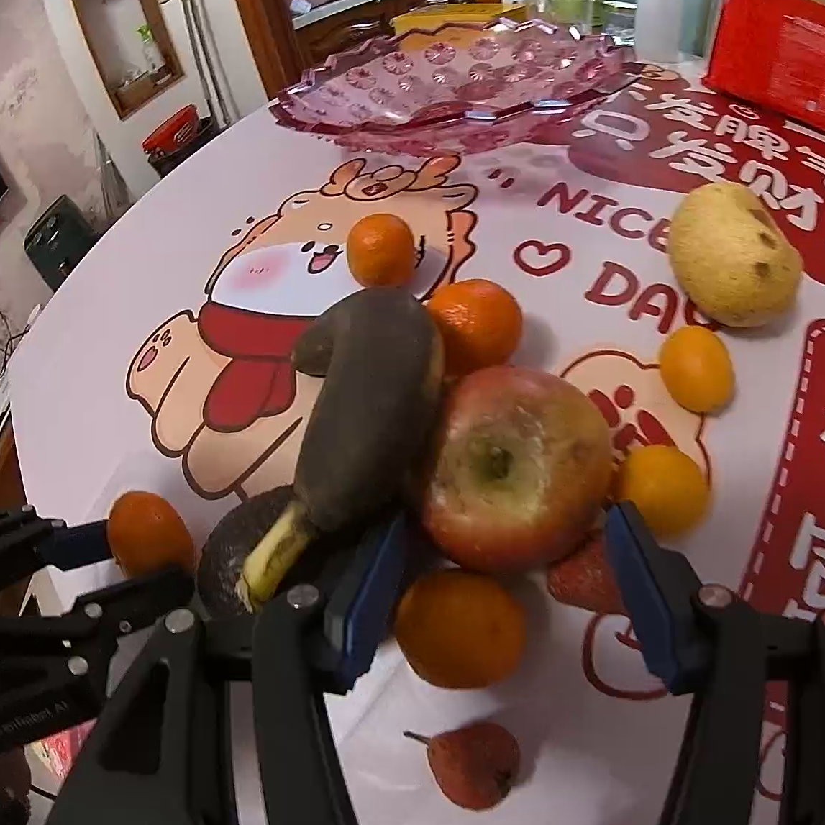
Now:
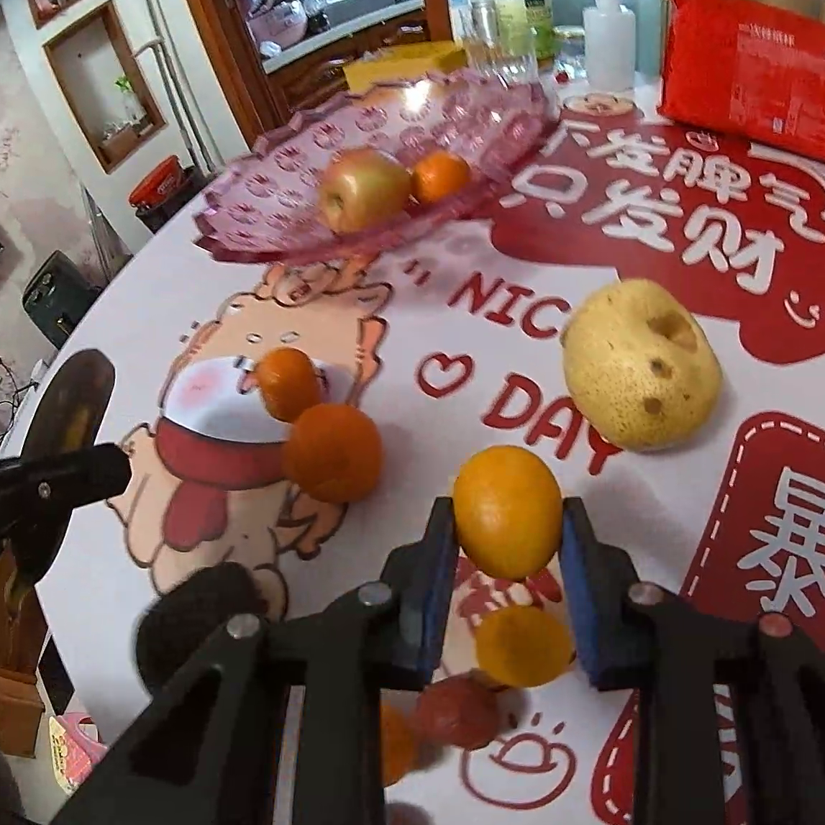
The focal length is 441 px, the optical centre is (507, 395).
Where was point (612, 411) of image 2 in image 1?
[724, 274]
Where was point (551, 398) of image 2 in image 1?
[647, 284]
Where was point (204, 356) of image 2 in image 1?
[262, 244]
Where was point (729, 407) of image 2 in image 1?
[798, 310]
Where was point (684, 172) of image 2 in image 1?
[732, 132]
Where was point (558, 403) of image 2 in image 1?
[653, 288]
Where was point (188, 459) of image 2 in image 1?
[242, 338]
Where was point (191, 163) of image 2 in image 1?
[208, 114]
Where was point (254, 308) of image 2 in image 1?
[321, 202]
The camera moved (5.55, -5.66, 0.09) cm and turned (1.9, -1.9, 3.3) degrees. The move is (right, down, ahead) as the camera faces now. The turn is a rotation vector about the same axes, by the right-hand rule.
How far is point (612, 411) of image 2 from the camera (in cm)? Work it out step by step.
In image 1: (724, 274)
Lens distortion: too large to triangulate
Estimated depth: about 16.2 cm
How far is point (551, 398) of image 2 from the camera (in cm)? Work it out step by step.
In image 1: (647, 284)
Lens distortion: too large to triangulate
Estimated depth: about 21.5 cm
